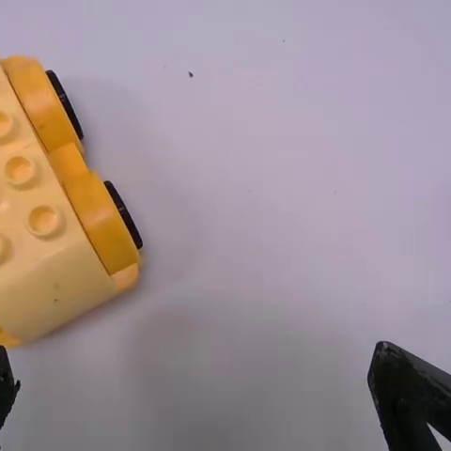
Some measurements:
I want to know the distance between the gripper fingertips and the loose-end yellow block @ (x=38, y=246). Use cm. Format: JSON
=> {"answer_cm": 5.1}
